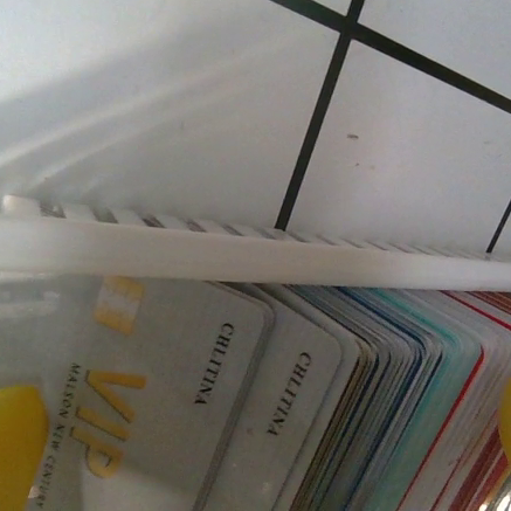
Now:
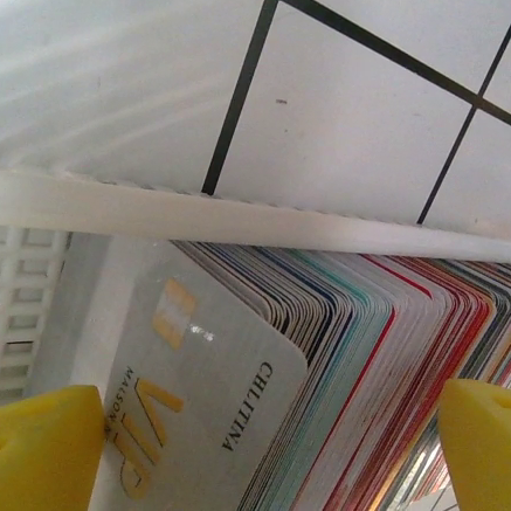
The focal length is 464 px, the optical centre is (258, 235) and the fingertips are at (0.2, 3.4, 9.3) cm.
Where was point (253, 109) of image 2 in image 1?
[325, 144]
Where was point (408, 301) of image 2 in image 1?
[497, 340]
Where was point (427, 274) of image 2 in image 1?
[510, 309]
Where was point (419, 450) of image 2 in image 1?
[502, 494]
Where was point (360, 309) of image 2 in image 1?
[450, 349]
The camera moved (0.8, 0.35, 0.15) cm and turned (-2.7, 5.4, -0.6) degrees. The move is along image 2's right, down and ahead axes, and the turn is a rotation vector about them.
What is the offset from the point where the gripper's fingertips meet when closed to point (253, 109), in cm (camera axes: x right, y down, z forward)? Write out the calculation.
Match in image 1: (325, 144)
Lens distortion: small
Without the rotation = (325, 144) rotated by (2.7, -5.4, 0.6) degrees = (282, 122)
Shift in x = 282 - 253 = 29 px
Pixels from centre = 282 - 258 = 24 px
Depth = (focal length · move right - pixels from centre · move ahead) / shift = (464 · 0.8 - 24 · 0.15) / 29 = (371.2 - 3.6) / 29 = 367.6 / 29 = 12.7 cm
Right of the camera = (x - centre x) · depth / focal length = (253 - 258) · 12.7 / 464 = -0.1 cm
Down from the camera = (y - centre y) · depth / focal length = (109 - 235) · 12.7 / 464 = -3.4 cm
From the fingertips = (right, down, depth) - fingertips = (-0.1, -3.4, 12.7) - (0.2, 3.4, 9.3) = (-0.3, -6.8, 3.4) cm
Would the fingertips close on that exact spot? no
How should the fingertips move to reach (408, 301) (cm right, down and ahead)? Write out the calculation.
Match in image 1: (497, 340)
Lens distortion: small
Without the rotation = (497, 340) rotated by (2.7, -5.4, 0.6) degrees = (441, 315)
Shift in x = 441 - 408 = 33 px
Pixels from centre = 441 - 258 = 183 px
Depth = (focal length · move right - pixels from centre · move ahead) / shift = (464 · 0.8 - 183 · 0.15) / 33 = (371.2 - 27.45) / 33 = 343.75 / 33 = 10.4 cm
Right of the camera = (x - centre x) · depth / focal length = (408 - 258) · 10.4 / 464 = 3.4 cm
Down from the camera = (y - centre y) · depth / focal length = (301 - 235) · 10.4 / 464 = 1.5 cm
From the fingertips = (right, down, depth) - fingertips = (3.4, 1.5, 10.4) - (0.2, 3.4, 9.3) = (3.2, -1.9, 1.1) cm
Would the fingertips close on that exact spot? no
